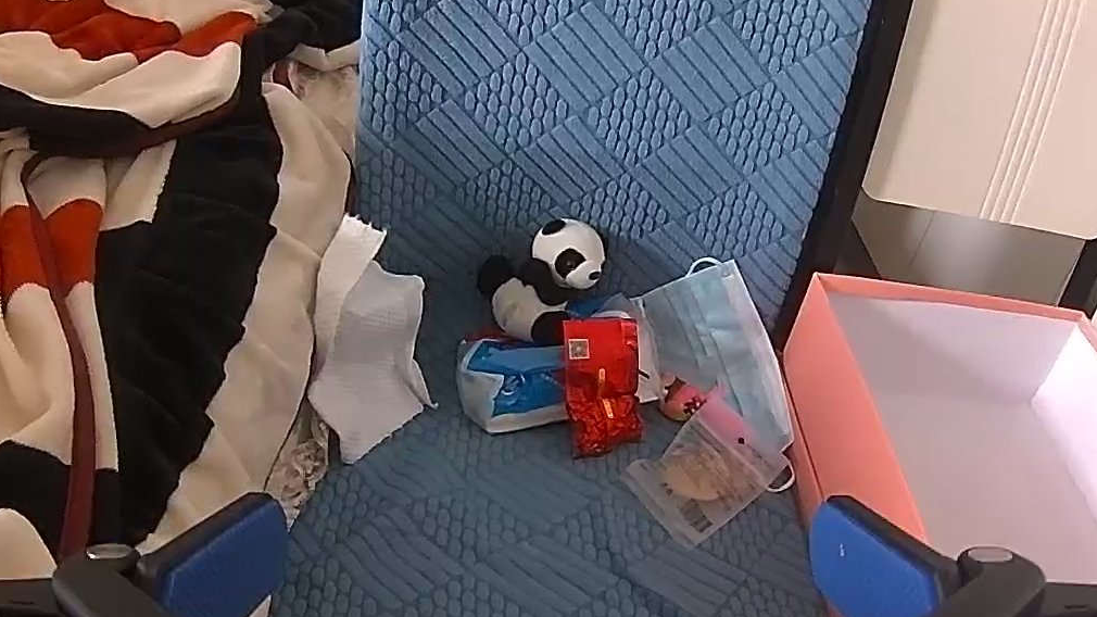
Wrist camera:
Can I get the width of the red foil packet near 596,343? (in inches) 2.1 in
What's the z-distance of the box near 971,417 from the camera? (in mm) 690 mm
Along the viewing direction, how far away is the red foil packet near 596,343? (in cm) 60.4 cm
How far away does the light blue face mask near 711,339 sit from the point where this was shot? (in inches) 27.0 in
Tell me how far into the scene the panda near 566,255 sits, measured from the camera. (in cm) 62.0 cm
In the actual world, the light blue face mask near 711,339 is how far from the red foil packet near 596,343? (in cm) 13.1 cm
